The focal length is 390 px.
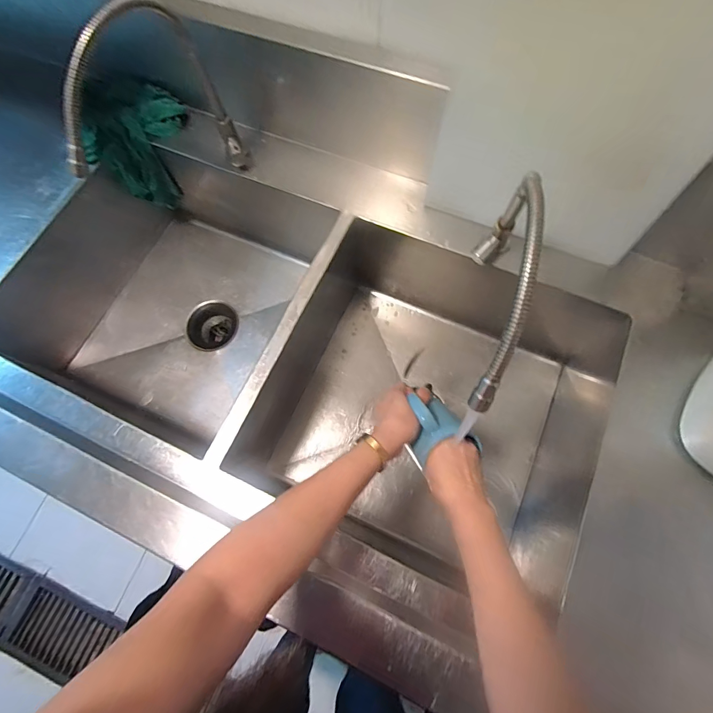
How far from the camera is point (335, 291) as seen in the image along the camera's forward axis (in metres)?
0.754

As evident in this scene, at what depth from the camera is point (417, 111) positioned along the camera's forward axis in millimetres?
734

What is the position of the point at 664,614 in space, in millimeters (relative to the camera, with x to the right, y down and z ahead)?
(371, 310, 474)

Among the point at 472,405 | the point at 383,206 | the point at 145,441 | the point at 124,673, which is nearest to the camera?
the point at 124,673

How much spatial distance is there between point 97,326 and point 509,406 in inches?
33.54

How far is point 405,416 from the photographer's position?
46.2cm

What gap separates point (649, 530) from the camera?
50.2 cm

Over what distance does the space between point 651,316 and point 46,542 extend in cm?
170.6

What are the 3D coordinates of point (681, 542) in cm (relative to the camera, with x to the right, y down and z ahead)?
(40.3, 23.0, 48.7)

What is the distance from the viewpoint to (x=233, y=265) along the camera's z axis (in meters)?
0.854

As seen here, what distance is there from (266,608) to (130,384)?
625 mm

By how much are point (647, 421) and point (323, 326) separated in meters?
0.533

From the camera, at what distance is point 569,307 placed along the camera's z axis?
2.337 ft

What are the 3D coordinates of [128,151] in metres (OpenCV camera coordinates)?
(-0.414, -0.374, 0.708)

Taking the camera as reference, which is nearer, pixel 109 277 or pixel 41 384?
pixel 41 384

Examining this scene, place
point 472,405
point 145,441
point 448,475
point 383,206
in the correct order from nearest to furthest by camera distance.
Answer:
point 472,405
point 448,475
point 145,441
point 383,206

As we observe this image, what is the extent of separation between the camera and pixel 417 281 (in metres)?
0.785

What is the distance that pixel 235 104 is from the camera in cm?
68.6

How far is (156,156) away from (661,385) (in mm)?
931

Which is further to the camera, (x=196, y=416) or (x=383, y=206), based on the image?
(x=196, y=416)

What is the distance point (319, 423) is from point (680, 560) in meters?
0.549

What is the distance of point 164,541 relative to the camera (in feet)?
1.633

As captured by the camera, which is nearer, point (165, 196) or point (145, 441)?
point (145, 441)
